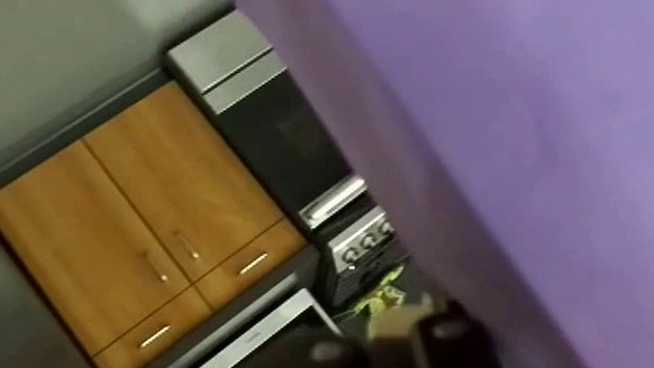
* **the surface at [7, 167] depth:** 2.7 m
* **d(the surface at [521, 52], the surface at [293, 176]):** 2.4 m
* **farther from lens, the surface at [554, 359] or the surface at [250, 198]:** the surface at [250, 198]
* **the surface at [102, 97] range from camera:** 2.7 m
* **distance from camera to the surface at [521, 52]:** 0.1 m
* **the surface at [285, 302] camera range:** 2.5 m
